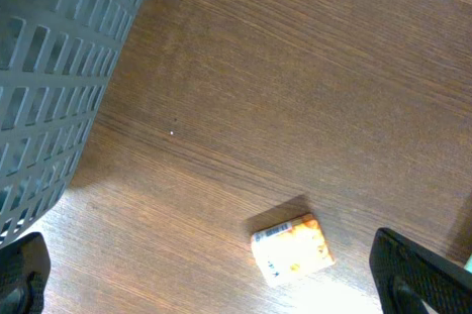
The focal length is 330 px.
Operator: Right or left: which way to slide the gripper toward the grey slatted basket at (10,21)?
Robot: Left
Operator: Operator here: in the gripper camera, should I jog up or down to aim at the grey slatted basket?
Robot: Up
Operator: Please report the distance between the lens and the grey slatted basket.
Robot: 15.4 centimeters
